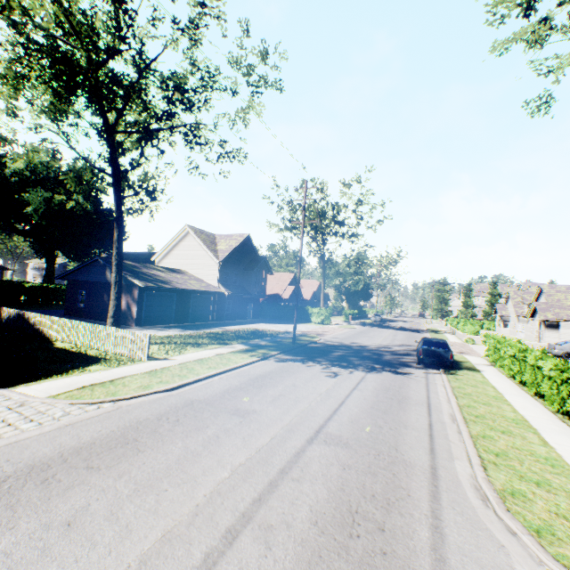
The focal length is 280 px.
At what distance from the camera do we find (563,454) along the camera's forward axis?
717cm

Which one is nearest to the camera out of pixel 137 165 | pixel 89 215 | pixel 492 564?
pixel 492 564

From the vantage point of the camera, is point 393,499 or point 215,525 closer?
point 215,525

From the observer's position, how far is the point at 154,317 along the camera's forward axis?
25.2m

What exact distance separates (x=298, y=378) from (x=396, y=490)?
7.21m

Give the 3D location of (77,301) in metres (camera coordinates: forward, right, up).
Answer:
(27.08, -19.76, -1.57)

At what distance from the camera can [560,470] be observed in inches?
252

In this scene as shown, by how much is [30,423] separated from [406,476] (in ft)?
28.1

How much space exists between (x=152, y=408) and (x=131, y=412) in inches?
22.0

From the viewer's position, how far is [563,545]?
429 centimetres

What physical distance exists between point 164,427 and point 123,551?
11.3ft

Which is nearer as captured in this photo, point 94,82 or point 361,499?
point 361,499

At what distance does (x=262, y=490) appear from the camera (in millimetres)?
5082

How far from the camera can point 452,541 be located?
4301 millimetres

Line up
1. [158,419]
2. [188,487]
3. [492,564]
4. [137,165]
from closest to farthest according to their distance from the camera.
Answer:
[492,564], [188,487], [158,419], [137,165]

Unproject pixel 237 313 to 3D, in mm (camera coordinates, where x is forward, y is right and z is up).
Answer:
(36688, -6134, -3726)

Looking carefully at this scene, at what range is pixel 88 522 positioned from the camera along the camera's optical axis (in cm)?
412

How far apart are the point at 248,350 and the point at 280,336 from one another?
7499 millimetres

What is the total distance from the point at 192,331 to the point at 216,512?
66.0 feet

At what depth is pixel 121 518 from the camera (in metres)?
4.23

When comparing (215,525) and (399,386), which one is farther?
(399,386)

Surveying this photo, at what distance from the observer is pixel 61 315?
88.5 ft

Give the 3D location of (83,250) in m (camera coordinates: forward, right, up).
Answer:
(50.69, -35.88, 6.10)
